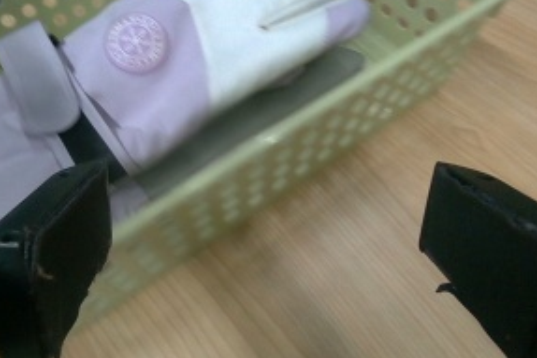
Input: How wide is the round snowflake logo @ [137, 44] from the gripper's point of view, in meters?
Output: 0.028 m
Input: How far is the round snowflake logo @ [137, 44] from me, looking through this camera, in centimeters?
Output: 19.2 cm
